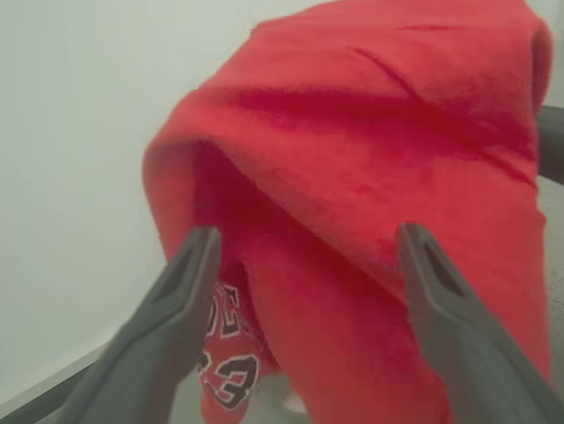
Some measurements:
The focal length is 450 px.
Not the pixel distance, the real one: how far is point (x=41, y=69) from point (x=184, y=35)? approx. 7.4 inches
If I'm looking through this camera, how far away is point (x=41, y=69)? approx. 20.4 inches
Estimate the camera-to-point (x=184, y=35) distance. approx. 24.3 inches
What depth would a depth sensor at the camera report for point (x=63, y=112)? approx. 21.8 inches
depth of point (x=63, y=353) approx. 27.2 inches
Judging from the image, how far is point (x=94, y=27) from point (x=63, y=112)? approx. 4.2 inches
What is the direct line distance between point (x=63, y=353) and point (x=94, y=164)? approx. 11.6 inches
